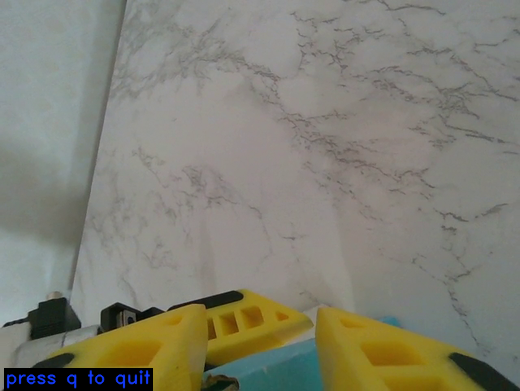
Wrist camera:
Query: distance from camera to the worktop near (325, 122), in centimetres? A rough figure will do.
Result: around 22 cm
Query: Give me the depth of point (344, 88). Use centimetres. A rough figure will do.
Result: around 22 cm
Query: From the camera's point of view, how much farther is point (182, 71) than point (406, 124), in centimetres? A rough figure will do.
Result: around 19 cm
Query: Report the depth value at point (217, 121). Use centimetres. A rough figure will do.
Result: around 31 cm
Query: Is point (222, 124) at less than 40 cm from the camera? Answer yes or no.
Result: yes
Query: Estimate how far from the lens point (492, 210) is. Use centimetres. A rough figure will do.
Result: around 15 cm
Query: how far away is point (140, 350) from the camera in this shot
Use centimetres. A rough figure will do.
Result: around 7 cm
